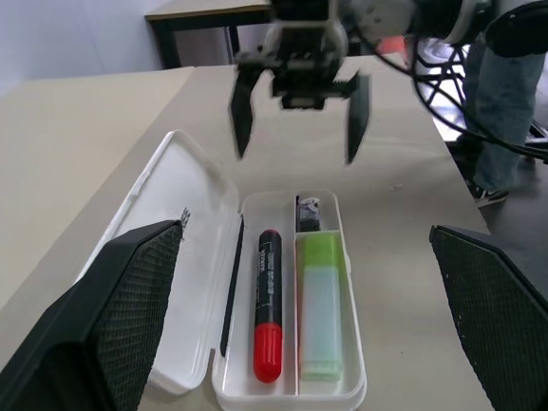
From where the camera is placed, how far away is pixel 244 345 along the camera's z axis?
24.7 centimetres

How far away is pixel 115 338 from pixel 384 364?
0.648ft

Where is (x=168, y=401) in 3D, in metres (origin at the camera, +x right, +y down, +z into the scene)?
(-0.063, 0.117, 0.221)

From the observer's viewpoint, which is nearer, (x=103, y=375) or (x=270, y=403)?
(x=103, y=375)

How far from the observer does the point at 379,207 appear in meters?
0.34

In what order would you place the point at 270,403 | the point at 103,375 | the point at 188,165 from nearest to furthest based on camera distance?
the point at 103,375
the point at 270,403
the point at 188,165

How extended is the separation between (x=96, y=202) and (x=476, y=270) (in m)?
0.41

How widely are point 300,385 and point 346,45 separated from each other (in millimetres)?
261

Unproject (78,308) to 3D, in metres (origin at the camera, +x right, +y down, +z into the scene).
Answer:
(-0.032, 0.017, 0.061)

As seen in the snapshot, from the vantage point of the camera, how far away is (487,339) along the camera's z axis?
0.244 feet

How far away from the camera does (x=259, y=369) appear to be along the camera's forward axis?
220mm

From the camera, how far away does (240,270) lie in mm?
300

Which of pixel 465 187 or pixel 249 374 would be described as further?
pixel 465 187

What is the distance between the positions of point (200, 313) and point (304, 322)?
7.1 centimetres

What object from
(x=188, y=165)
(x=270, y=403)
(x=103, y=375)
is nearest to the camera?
(x=103, y=375)

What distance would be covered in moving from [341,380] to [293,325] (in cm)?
5.2

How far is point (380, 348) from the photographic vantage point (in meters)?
0.23

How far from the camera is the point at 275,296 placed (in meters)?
0.26

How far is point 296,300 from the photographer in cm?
25.9

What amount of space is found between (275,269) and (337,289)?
0.05m

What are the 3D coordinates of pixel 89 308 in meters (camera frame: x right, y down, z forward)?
(-0.030, 0.017, 0.061)

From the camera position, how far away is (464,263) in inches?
3.34

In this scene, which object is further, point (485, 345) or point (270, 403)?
point (270, 403)
